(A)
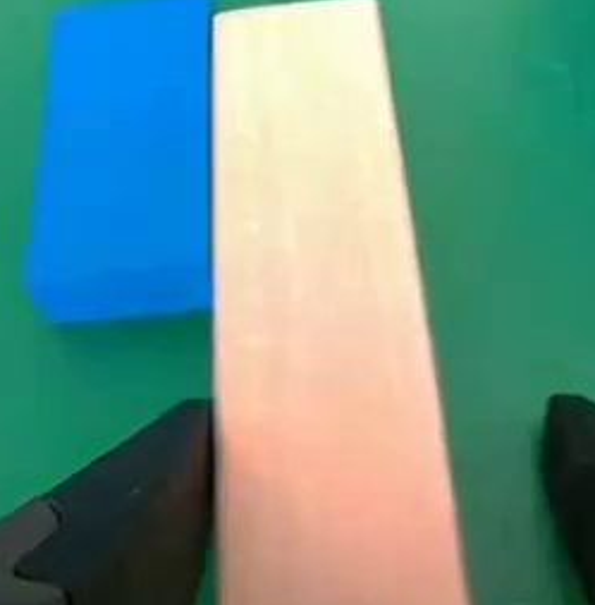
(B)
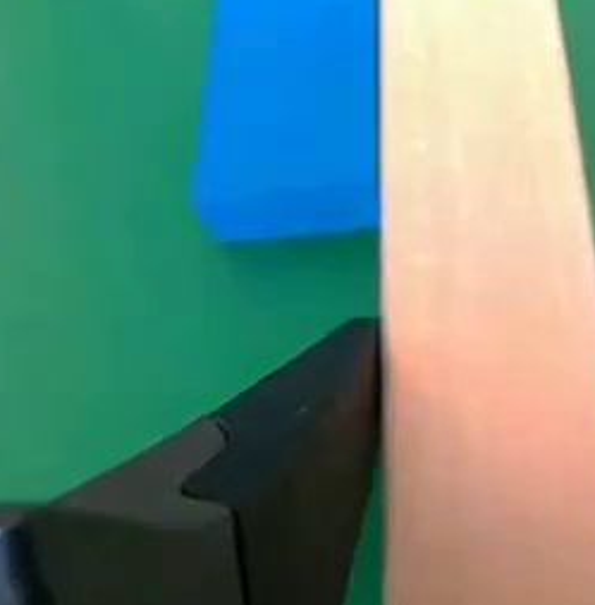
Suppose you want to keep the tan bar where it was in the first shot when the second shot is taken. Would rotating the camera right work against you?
no
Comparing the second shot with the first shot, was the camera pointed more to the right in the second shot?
no
